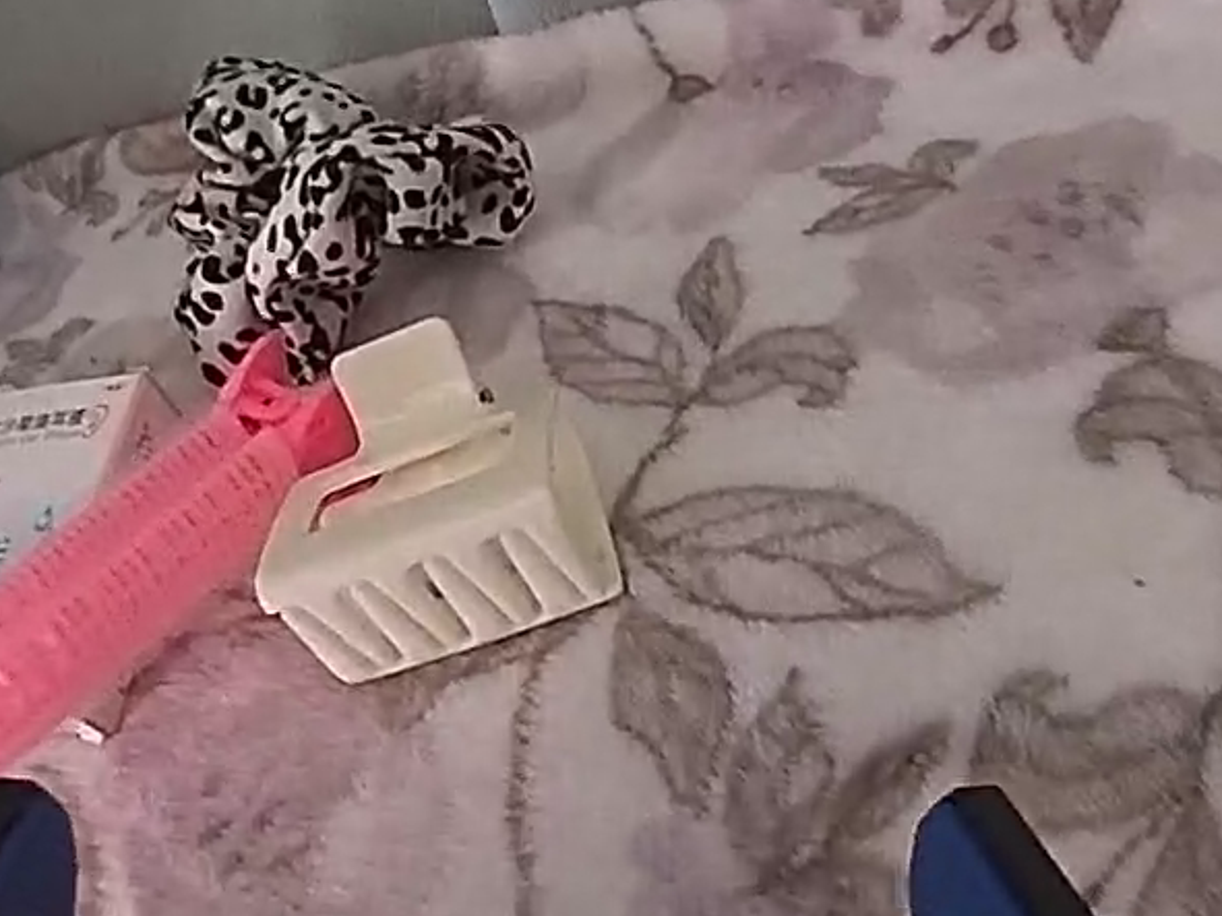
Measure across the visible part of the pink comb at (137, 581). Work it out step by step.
Actual size ≈ 2.7 cm
Endpoints: (78, 514), (179, 629)
Size in pixels = sqrt((179 - 78)^2 + (629 - 514)^2) = 153 px
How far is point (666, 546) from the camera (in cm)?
20.7
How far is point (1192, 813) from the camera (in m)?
0.14
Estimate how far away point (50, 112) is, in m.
0.36
